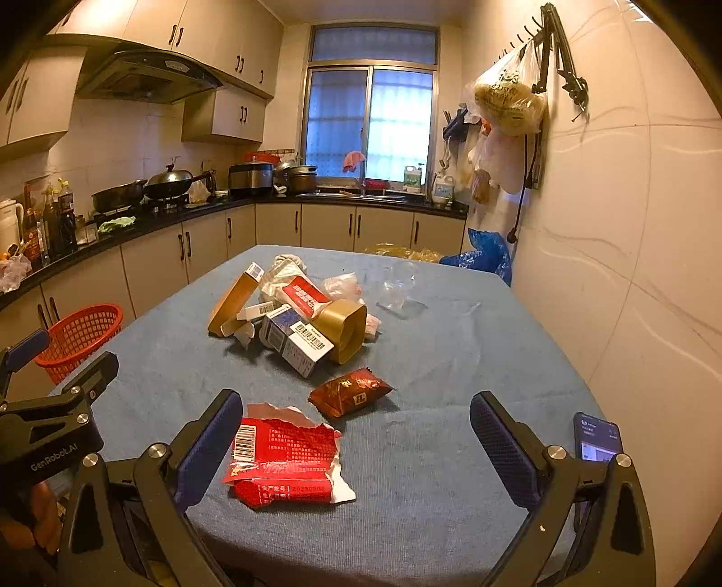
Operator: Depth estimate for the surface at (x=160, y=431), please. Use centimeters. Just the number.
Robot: 19.1
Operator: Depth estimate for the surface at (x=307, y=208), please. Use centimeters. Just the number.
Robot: 172.5
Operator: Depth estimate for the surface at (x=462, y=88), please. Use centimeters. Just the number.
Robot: 157.9
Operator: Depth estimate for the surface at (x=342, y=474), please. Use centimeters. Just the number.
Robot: 19.1
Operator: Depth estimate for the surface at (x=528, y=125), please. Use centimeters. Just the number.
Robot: 55.8
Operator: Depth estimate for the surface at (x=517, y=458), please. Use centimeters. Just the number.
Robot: 6.6
